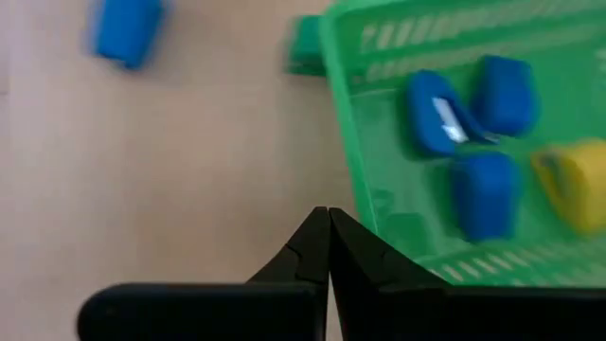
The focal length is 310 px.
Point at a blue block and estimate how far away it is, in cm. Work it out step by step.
Pixel: (485, 171)
Edge pixels: (483, 153), (491, 238)
Apparent size = sqrt((491 - 483)^2 + (238 - 153)^2) = 85 px
True size ≈ 3.8 cm
Depth = focal length * true size / apparent size = 310 * 3.8 / 85 = 13.9 cm
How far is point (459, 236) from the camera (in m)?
0.15
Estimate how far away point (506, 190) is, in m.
0.13
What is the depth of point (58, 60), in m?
0.13
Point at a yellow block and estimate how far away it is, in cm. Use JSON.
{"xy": [571, 166], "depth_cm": 13.4}
